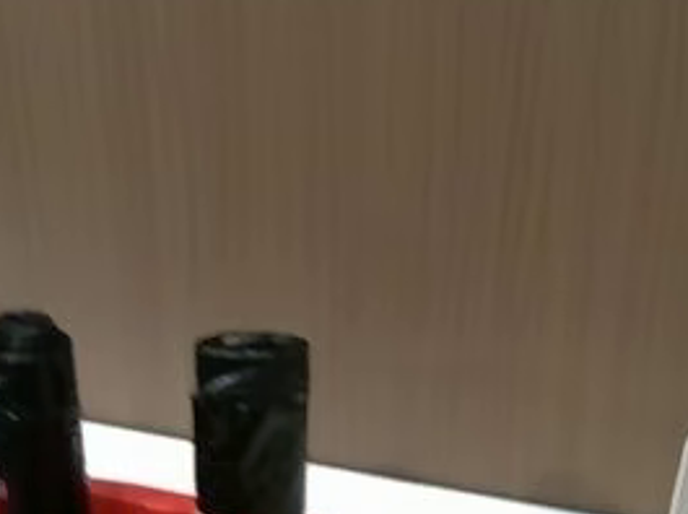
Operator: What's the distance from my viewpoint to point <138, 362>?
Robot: 64.9cm.
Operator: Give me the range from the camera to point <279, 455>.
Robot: 39.8cm.
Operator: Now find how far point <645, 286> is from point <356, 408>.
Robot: 18.6cm.
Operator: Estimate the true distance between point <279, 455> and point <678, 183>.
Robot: 24.5cm.
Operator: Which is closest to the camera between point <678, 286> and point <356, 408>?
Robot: Point <678, 286>.
